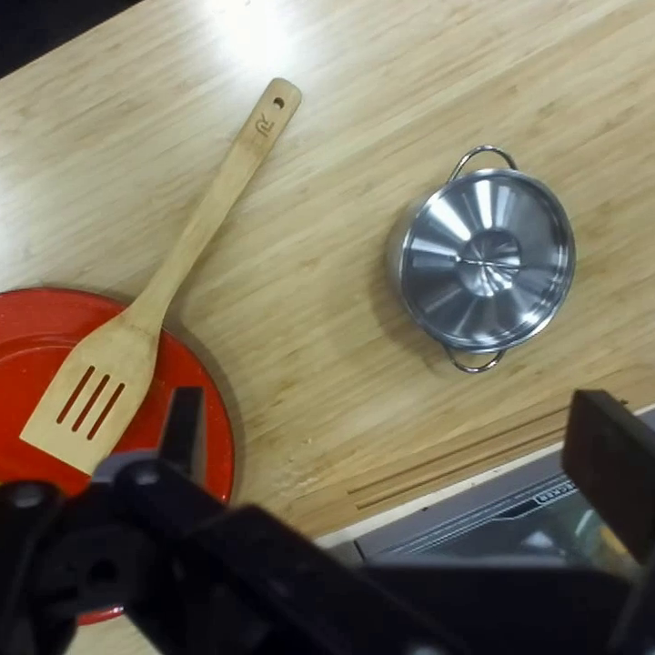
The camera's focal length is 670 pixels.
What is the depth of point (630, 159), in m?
0.49
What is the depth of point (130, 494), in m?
0.11
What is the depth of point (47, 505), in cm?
10.6
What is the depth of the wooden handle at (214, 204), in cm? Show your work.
True size ≈ 18.9 cm
Opposite edges: (140, 324), (290, 83)
Apparent size = √((290 - 140)² + (324 - 83)²) = 284 px
Distance from the camera = focal length × true size / apparent size = 670 × 18.9 / 284 = 44.6 cm
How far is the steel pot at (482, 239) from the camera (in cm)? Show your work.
True size ≈ 12.0 cm
Opposite edges: (419, 324), (552, 194)
Apparent size = √((552 - 419)² + (324 - 194)²) = 186 px
Distance from the camera = focal length × true size / apparent size = 670 × 12.0 / 186 = 43.2 cm
